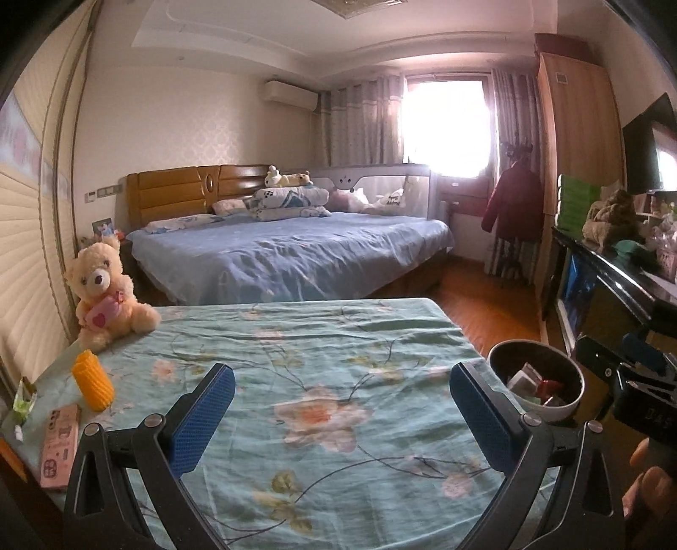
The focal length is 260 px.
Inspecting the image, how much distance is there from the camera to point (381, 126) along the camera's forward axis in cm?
255.8

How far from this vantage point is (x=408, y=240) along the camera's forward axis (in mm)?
1293

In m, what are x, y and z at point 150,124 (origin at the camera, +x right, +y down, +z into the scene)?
(-1.754, -1.518, 1.515)

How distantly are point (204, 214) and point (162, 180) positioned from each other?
55.6 centimetres

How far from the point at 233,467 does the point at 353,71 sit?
3442 mm

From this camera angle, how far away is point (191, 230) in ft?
5.184

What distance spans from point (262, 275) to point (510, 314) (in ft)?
5.329

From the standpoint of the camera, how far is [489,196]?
2207 millimetres

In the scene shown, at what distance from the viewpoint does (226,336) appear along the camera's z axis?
42.0 centimetres

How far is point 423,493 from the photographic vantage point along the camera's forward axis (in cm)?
17.2

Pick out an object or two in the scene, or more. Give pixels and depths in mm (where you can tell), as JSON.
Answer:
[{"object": "bed", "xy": [292, 253], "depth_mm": 754}, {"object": "teddy bear", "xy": [105, 291]}, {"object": "pink flat case", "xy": [61, 444]}, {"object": "cloth", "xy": [338, 338], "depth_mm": 427}, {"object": "bin", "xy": [550, 411], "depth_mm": 248}]

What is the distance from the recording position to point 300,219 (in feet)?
6.000

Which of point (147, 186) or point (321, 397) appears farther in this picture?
point (147, 186)

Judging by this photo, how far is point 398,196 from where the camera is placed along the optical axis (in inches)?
81.51

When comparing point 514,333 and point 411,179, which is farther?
point 411,179

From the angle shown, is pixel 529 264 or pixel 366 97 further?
pixel 366 97

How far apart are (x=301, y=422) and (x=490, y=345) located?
4.174 ft

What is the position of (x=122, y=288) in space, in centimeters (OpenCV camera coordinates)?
(-42.2, -0.4, 36.9)
